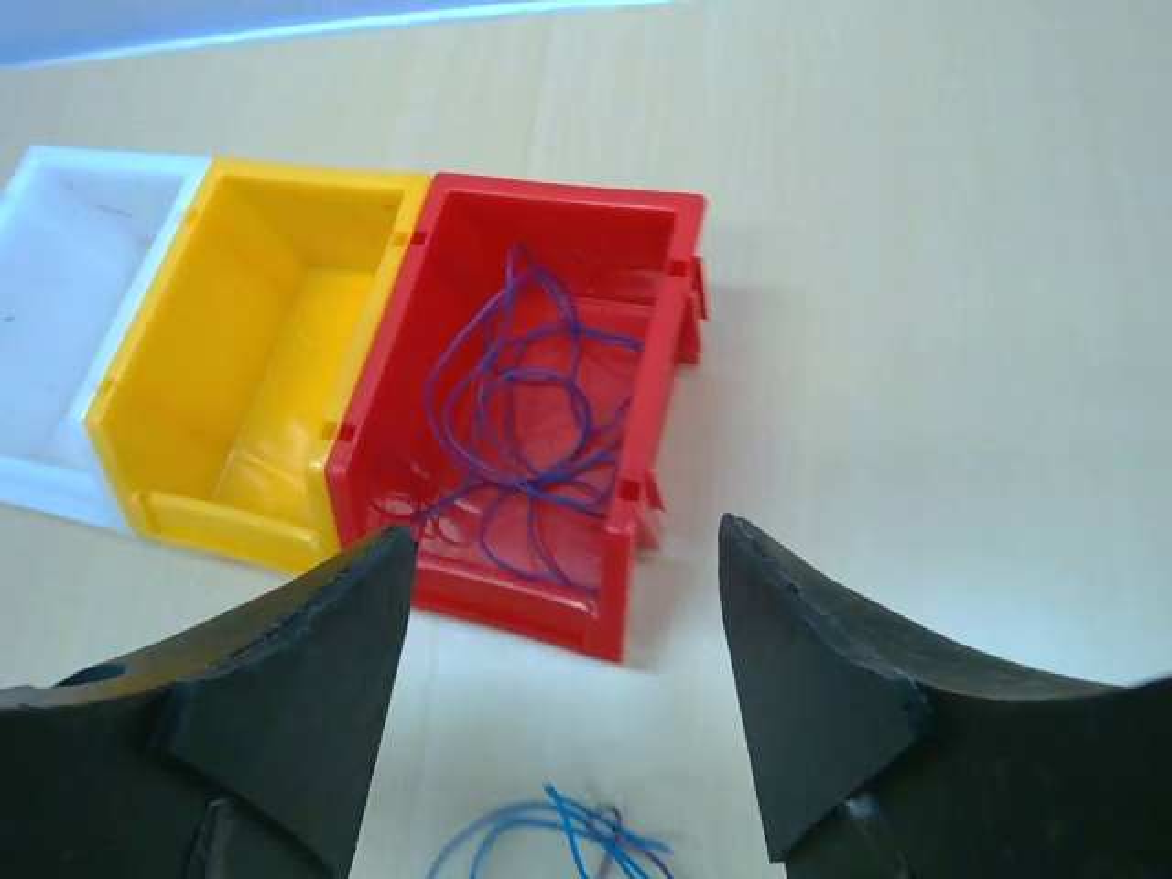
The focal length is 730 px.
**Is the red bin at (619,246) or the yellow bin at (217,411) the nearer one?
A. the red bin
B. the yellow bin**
A.

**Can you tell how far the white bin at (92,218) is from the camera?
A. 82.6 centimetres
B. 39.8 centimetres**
B.

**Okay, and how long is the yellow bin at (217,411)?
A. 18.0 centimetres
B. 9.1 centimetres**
A.

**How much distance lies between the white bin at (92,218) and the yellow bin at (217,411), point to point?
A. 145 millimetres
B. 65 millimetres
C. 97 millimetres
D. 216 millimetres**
A.

